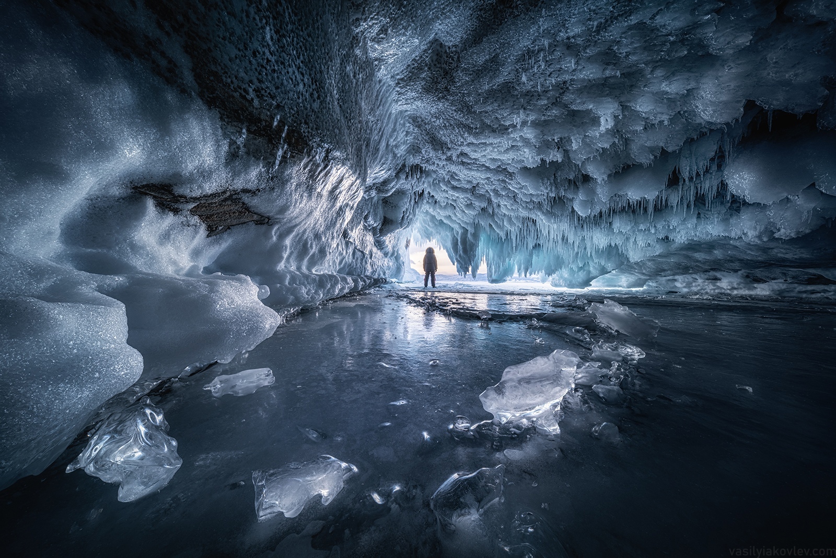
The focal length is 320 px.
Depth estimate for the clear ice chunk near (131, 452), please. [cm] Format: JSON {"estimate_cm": 91.7}
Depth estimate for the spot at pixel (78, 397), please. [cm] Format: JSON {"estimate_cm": 93.4}
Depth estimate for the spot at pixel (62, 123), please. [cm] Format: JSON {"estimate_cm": 121.8}
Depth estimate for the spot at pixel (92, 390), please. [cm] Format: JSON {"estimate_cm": 96.3}
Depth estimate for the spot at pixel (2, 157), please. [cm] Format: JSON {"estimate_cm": 112.7}
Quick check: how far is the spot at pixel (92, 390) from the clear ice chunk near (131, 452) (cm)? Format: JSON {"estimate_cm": 23.1}
